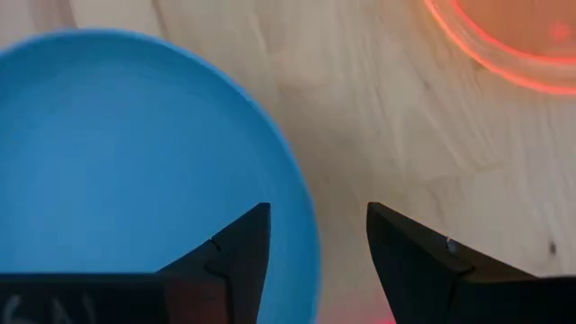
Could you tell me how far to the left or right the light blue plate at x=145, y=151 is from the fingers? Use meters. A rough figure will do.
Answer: left: 0.09
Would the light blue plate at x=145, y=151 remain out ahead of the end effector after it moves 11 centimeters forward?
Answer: No
